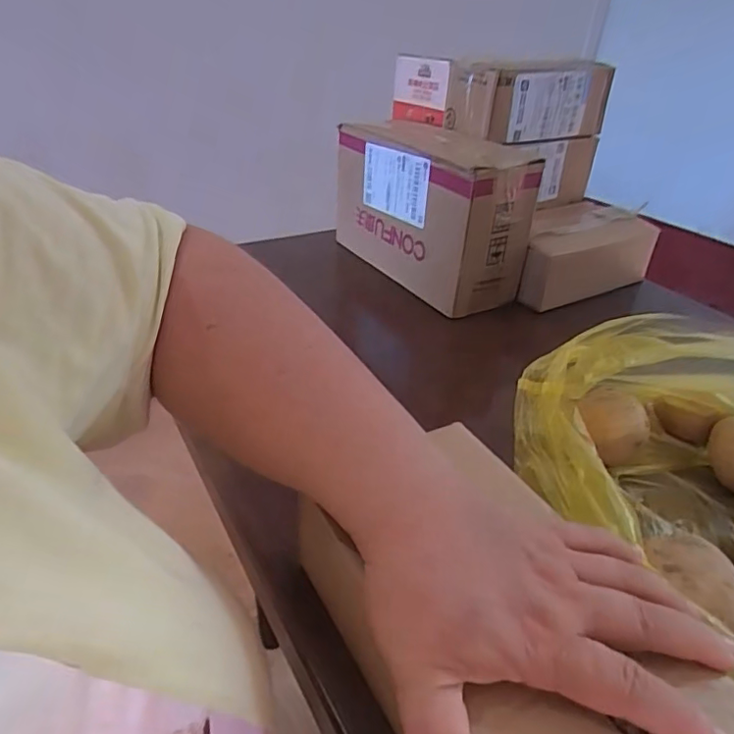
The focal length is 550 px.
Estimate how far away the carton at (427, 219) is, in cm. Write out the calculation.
Opposite edges: (336, 219), (533, 219)
Actual span ≈ 24.9 cm
Span in the image = 533 - 336 = 197 px
Distance from the camera = focal length × actual span / span in the image = 550 × 24.9 / 197 = 69.5 cm
